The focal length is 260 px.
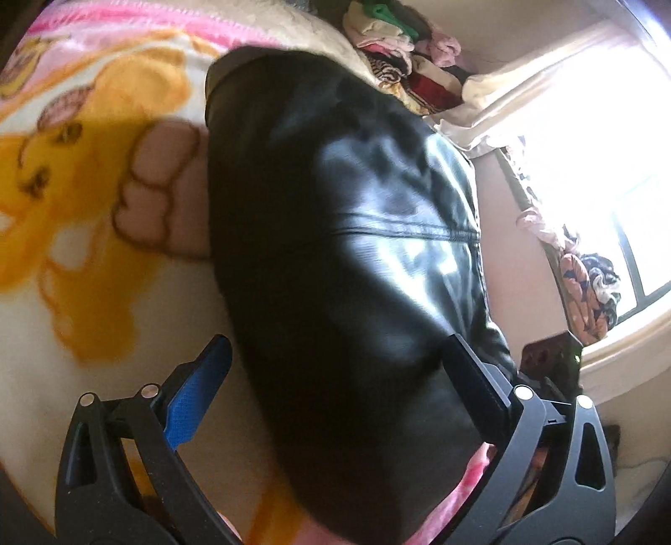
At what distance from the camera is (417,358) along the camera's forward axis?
106mm

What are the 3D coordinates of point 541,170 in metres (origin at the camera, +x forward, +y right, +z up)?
(1.374, 1.542, 0.721)

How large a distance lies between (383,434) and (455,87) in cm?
188.0

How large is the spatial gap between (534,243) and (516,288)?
29.5 centimetres

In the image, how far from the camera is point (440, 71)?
45.30 inches

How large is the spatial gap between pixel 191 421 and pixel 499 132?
1.913 metres

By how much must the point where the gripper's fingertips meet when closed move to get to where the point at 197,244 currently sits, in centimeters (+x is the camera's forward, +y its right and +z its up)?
(1.6, -8.6, 4.9)

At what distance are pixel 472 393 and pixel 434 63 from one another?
1.720m

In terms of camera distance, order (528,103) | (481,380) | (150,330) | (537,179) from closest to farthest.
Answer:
(481,380)
(150,330)
(528,103)
(537,179)

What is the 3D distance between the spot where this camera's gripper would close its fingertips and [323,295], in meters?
0.037

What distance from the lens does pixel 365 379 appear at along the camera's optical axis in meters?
0.098

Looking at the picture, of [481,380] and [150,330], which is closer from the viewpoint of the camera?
[481,380]

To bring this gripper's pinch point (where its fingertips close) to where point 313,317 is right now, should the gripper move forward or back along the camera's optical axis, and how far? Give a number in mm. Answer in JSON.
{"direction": "back", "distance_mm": 28}

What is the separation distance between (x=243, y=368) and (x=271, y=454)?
0.178 feet

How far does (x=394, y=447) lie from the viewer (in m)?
0.089

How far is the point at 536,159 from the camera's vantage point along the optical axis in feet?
4.638

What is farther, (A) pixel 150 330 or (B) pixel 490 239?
(B) pixel 490 239

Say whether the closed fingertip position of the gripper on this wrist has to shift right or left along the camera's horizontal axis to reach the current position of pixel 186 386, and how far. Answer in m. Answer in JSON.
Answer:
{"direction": "left", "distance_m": 0.050}

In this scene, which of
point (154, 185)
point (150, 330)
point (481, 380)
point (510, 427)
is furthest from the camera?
point (154, 185)

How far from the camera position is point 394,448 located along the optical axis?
89 millimetres

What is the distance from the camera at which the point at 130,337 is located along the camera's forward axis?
9.9cm

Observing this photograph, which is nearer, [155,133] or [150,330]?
[150,330]

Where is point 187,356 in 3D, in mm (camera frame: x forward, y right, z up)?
(117, -79, -48)

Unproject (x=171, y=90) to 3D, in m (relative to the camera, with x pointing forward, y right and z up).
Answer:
(0.166, -0.156, 0.169)

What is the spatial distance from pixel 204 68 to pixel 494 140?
178.3 centimetres

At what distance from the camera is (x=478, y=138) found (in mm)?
1336

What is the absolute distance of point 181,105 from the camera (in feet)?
0.558
